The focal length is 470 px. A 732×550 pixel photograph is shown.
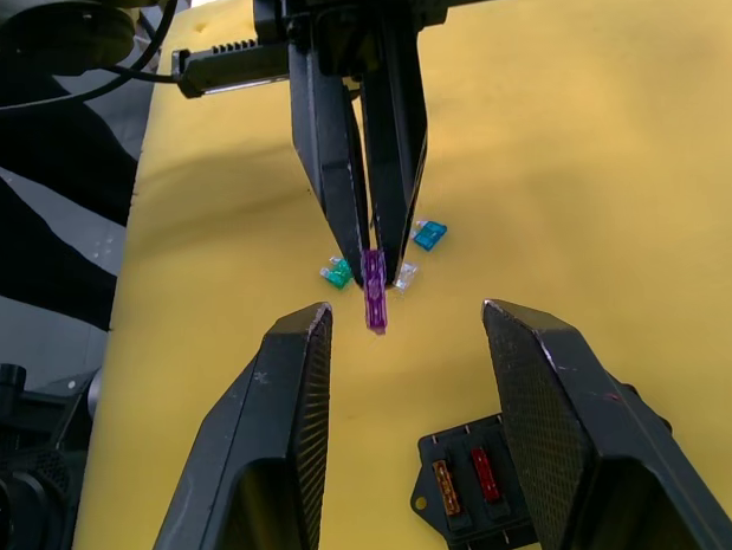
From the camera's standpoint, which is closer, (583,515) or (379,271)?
(583,515)

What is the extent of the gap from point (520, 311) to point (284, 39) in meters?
0.108

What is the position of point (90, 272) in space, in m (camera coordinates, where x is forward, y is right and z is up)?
(0.918, -0.546, 0.005)

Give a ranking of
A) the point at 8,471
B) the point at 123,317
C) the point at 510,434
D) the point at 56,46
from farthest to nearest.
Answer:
the point at 8,471 → the point at 123,317 → the point at 56,46 → the point at 510,434

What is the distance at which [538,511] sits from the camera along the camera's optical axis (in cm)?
7.5

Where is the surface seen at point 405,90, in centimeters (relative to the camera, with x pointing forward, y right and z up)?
(11.7, 1.0, 4.7)

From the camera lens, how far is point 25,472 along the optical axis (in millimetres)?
366

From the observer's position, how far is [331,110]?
11.5 cm

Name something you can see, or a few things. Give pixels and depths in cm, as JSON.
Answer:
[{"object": "red fuse", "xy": [485, 474], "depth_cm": 17.6}, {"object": "tan fuse", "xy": [444, 489], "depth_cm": 17.6}]

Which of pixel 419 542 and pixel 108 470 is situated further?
pixel 108 470

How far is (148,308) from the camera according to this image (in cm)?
28.7

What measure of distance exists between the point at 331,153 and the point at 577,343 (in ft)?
0.227

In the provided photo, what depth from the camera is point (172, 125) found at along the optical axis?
1.215 ft

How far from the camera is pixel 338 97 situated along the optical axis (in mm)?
116

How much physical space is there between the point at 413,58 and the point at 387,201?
4.0cm

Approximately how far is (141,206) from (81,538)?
0.209m

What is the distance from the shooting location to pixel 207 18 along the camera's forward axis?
431mm

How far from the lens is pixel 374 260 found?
0.108 metres
